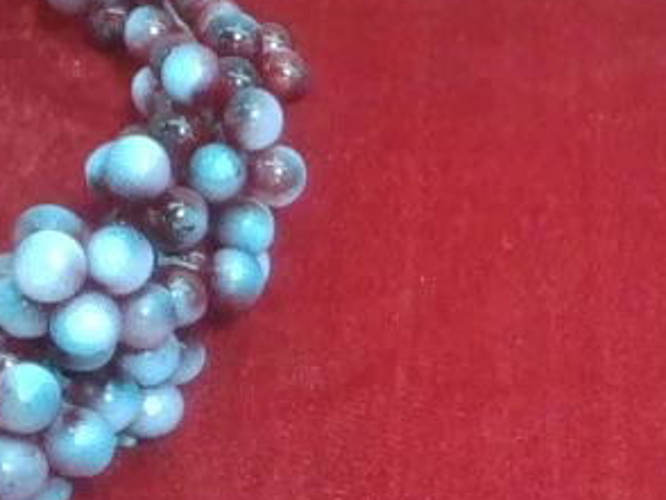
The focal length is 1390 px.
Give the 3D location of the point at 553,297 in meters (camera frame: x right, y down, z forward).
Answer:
(0.071, 0.015, 0.441)

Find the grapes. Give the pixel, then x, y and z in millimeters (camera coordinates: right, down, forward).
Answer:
(127, 240), at (-55, -2, 383)

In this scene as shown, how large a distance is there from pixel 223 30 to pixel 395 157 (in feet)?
0.23

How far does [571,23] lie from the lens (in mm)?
514

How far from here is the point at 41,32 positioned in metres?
0.54

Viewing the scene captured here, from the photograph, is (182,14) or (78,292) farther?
(182,14)

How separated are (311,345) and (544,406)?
0.08 meters

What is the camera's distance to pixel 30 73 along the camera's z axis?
52.8 centimetres

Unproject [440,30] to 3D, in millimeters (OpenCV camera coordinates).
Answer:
(40, -82, 519)

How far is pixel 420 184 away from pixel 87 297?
13.9 cm

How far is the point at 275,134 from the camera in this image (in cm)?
43.5

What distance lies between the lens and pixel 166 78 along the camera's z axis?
17.30 inches

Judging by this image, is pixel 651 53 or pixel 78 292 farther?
pixel 651 53

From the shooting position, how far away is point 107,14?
0.52m

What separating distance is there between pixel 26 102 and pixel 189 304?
14.7cm

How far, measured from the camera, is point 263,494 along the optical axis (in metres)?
0.41

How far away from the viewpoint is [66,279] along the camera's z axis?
375 millimetres
